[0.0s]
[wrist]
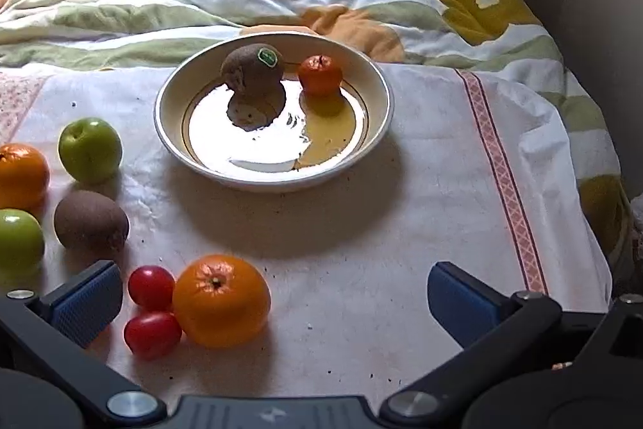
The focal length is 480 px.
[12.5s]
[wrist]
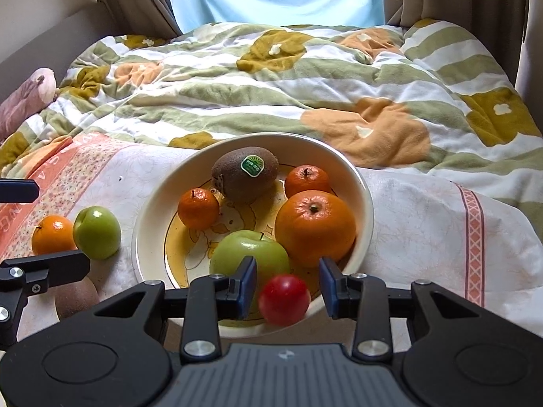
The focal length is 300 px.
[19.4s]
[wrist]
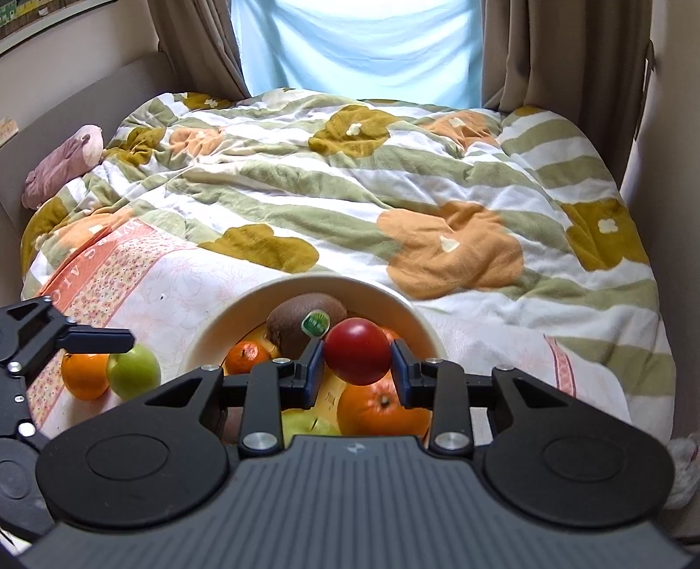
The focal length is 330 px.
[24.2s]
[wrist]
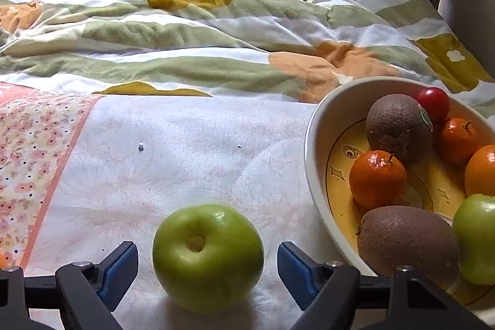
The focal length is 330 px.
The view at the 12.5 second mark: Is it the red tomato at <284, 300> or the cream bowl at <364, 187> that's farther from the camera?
The cream bowl
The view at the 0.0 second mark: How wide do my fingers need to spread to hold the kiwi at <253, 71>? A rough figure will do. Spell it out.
Five centimetres
